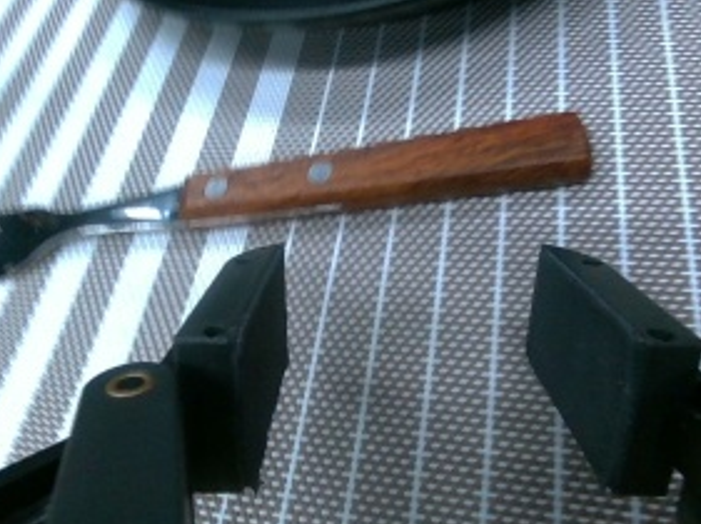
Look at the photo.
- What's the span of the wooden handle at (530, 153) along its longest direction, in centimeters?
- The object referred to as the wooden handle at (530, 153) is roughly 9.8 centimeters long.
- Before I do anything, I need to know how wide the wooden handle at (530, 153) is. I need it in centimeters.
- To fit around the wooden handle at (530, 153), the fingers should spread 1.5 centimeters.
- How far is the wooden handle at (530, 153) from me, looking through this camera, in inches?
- The estimated depth of the wooden handle at (530, 153) from the camera is 4.8 inches.
